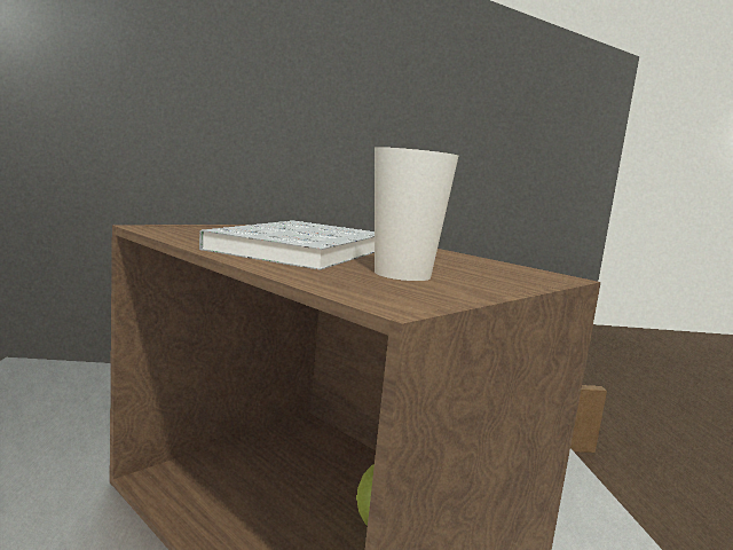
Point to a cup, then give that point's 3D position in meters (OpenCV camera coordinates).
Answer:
[409, 210], at (0.033, -0.049, 0.409)

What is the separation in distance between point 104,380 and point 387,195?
0.692 meters

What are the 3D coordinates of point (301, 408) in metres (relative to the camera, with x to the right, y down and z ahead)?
(-0.097, 0.201, 0.808)

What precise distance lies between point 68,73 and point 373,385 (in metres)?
2.472

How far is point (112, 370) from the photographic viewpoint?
589 mm

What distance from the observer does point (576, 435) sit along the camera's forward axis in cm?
261.8

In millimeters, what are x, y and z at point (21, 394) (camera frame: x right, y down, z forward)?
(-521, 180, 809)

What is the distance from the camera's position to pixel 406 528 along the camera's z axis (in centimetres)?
34.4

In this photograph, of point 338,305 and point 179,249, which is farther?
point 179,249

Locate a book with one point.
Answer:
[290,243]

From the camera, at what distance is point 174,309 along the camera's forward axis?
24.58 inches

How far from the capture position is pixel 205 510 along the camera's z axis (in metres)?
0.573

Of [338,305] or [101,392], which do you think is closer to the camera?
[338,305]

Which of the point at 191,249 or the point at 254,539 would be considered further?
the point at 254,539

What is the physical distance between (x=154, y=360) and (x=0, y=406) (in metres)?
0.330

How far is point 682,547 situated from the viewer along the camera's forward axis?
78.30 inches

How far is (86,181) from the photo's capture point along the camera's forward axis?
2.604 m

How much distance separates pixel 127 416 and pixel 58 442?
0.522 ft

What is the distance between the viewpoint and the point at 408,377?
12.27 inches
